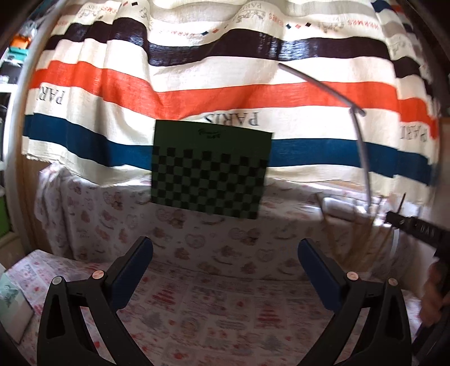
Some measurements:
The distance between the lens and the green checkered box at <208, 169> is 24 centimeters.
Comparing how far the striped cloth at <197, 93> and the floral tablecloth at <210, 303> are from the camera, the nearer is the floral tablecloth.
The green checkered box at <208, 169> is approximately 17 centimeters in width.
